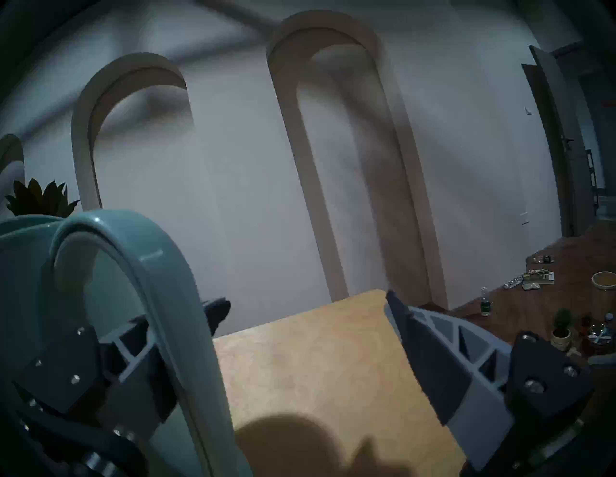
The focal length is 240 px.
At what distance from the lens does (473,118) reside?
1.471 meters

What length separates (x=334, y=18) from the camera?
4.439ft

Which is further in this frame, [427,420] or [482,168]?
[482,168]

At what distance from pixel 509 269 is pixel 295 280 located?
1.642 meters

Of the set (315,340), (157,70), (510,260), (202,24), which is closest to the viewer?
(315,340)

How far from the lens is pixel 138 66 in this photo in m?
1.290

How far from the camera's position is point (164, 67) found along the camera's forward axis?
4.292 feet

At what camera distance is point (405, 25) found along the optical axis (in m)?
1.363

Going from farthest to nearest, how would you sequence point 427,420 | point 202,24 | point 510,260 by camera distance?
1. point 510,260
2. point 202,24
3. point 427,420

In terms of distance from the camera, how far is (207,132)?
125.5 centimetres

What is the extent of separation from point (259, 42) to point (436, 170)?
4.479ft

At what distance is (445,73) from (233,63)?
1425mm

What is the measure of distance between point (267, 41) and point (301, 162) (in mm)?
768

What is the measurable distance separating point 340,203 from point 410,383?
1426 mm

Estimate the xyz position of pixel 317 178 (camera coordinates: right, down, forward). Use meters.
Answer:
(0.083, -0.391, 1.548)

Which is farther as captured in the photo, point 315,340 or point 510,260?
point 510,260

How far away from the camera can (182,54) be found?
47.26 inches

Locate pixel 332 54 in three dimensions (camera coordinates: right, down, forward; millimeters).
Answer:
(197, -1289, 1508)

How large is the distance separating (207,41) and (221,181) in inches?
34.82

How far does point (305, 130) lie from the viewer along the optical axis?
1521 mm

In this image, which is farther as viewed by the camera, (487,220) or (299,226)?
(487,220)

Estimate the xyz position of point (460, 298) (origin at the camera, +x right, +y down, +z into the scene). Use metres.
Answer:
(1.087, 0.428, 1.526)

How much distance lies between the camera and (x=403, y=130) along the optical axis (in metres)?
1.502
